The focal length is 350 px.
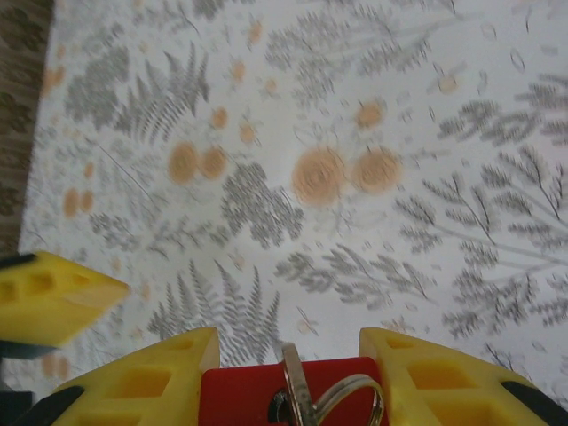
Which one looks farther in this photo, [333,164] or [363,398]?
[333,164]

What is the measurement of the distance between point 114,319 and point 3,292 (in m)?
0.254

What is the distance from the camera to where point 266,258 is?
0.262 m

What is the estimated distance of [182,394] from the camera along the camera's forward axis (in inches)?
2.37

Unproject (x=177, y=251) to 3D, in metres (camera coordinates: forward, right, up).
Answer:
(0.318, -0.100, -0.036)

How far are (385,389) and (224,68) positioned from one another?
299 millimetres

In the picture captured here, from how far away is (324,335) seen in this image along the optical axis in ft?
0.752

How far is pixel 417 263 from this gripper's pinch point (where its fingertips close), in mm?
132

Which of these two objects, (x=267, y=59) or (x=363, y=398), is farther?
(x=267, y=59)

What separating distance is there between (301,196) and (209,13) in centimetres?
21.1

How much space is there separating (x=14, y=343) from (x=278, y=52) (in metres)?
0.250

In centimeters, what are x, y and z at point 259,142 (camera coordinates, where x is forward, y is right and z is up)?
(27.7, -2.2, 5.6)

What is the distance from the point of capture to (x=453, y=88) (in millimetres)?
199

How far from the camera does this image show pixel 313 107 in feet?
0.824

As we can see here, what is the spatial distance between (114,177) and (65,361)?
0.232m

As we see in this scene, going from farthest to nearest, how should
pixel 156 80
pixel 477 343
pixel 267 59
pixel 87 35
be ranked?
pixel 87 35
pixel 156 80
pixel 267 59
pixel 477 343

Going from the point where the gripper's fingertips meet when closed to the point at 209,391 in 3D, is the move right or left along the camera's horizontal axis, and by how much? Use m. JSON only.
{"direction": "left", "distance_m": 0.017}

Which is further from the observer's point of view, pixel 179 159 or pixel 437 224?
pixel 179 159

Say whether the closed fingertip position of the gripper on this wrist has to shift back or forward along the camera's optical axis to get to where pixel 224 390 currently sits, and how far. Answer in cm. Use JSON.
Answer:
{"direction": "back", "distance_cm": 2.0}

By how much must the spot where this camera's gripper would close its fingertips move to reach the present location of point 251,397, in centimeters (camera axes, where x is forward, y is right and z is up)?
(-2.1, -0.9, -0.3)

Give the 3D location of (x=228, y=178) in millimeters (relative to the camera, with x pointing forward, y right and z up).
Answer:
(291, -49, 28)

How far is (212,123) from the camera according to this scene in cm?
30.9

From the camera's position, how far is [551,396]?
162mm

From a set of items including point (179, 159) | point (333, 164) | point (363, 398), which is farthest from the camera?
point (179, 159)

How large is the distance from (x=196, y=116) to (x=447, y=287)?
0.833 ft

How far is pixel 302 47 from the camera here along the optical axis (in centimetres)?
26.2

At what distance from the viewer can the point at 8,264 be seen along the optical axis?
0.142 meters
